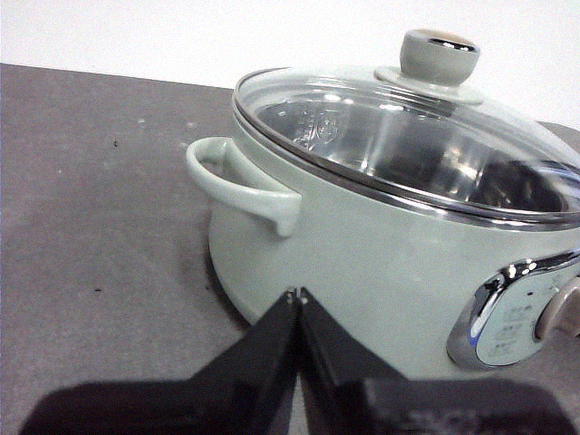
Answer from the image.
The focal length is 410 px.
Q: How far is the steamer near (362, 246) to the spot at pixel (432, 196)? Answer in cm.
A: 4.0
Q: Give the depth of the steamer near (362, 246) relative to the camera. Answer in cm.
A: 20.1
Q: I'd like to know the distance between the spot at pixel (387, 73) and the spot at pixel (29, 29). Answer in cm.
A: 60.6
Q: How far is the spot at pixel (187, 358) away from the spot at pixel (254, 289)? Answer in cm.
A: 6.1
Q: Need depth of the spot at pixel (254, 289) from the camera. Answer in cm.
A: 25.0
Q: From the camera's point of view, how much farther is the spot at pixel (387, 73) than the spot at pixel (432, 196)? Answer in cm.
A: 8.0
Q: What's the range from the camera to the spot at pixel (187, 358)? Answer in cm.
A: 25.7
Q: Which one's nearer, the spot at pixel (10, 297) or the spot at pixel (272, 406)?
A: spot at pixel (272, 406)
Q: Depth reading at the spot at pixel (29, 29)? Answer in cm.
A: 61.5
